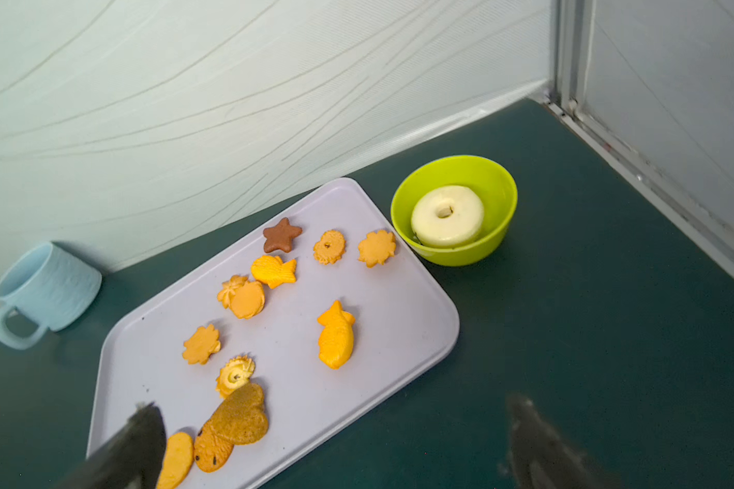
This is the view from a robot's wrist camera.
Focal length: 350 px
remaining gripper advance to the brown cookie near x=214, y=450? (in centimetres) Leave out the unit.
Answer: 13.5
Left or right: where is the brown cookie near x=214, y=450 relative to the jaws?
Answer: left
